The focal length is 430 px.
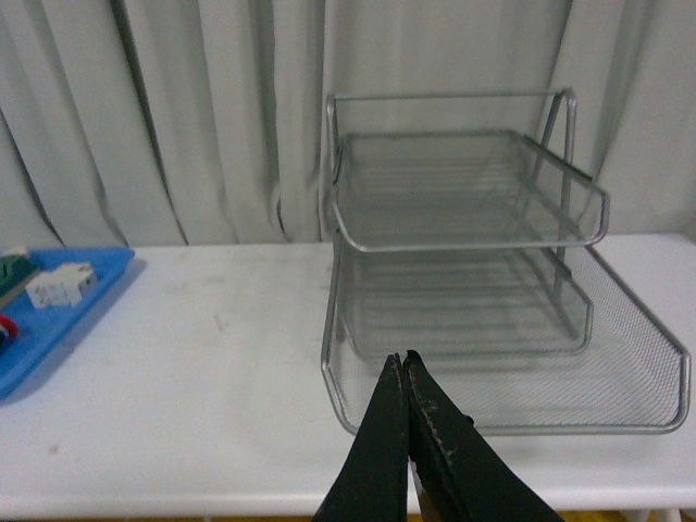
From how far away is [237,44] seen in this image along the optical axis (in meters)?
0.56

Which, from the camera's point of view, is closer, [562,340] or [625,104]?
[562,340]

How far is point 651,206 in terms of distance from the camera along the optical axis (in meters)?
0.71

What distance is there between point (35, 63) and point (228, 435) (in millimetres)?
554

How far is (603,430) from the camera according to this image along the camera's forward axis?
12.78 inches

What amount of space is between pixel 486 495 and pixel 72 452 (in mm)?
469

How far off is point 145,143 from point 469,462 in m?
0.69

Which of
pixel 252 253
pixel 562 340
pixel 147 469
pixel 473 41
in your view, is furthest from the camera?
pixel 252 253

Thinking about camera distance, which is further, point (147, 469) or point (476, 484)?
point (147, 469)

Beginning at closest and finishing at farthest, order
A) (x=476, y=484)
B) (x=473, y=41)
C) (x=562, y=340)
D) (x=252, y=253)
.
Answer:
(x=476, y=484)
(x=562, y=340)
(x=473, y=41)
(x=252, y=253)

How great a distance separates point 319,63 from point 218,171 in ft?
0.74

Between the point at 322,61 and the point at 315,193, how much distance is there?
0.624 feet

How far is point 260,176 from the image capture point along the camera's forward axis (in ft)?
2.19

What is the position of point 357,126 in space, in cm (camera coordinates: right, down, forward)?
(1.3, -21.6, 66.9)

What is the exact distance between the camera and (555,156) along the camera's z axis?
538 mm

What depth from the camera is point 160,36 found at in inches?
22.23

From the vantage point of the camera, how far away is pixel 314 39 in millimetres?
567

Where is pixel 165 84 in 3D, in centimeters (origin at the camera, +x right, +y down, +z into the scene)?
(-25.4, -25.3, 59.7)

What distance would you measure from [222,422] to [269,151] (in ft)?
1.31

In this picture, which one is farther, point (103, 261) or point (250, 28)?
point (103, 261)

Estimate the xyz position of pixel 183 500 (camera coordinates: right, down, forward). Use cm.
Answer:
(-13.9, 19.8, 36.2)

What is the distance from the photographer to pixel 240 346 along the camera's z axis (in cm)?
52.3

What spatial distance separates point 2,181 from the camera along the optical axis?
2.198 ft
